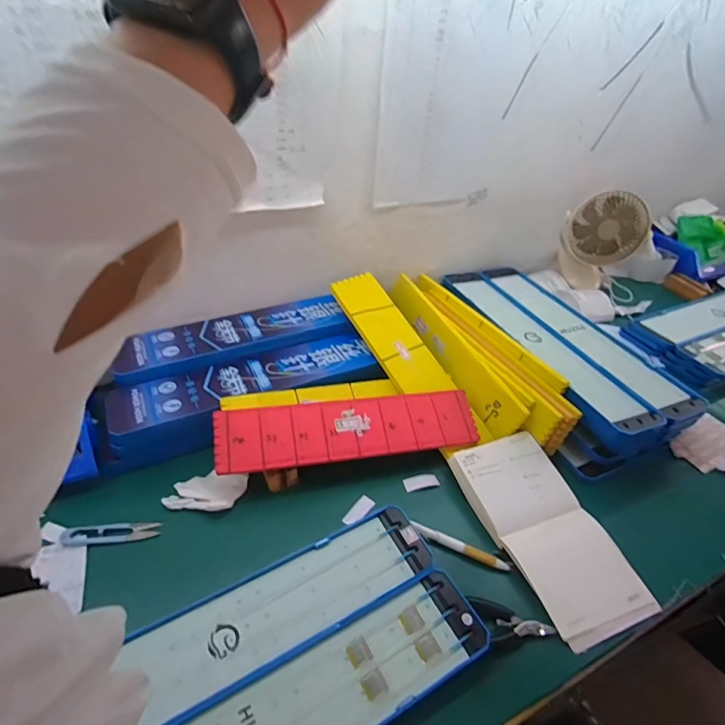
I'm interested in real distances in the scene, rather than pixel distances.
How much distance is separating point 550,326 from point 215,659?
2.253 feet

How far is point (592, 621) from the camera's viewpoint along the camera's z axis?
18.38 inches

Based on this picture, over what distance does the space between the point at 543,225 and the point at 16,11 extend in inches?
34.16

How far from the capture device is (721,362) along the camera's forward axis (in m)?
0.786

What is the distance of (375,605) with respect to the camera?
458mm

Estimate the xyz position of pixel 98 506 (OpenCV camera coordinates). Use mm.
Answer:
(-315, 172, 532)

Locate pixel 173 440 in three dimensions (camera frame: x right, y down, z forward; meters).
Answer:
(-0.240, 0.099, 0.565)

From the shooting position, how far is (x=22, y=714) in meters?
0.106

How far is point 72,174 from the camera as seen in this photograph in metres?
0.135

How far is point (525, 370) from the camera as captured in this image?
26.52 inches

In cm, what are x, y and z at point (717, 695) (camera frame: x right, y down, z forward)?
(62.3, 58.4, 78.2)

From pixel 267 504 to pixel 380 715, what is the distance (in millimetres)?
249

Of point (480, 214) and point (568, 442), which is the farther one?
point (480, 214)

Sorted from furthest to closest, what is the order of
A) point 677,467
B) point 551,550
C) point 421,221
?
point 421,221, point 677,467, point 551,550

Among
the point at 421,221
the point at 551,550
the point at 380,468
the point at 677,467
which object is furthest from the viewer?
the point at 421,221

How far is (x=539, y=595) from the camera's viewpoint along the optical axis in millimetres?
474

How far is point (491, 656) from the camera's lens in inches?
17.20

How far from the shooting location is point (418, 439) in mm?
607

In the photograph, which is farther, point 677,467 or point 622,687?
point 622,687

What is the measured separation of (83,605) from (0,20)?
1.889 ft

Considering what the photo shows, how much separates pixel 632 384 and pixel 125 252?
29.66 inches

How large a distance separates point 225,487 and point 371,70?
1.938ft

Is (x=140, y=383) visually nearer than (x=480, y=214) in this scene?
Yes
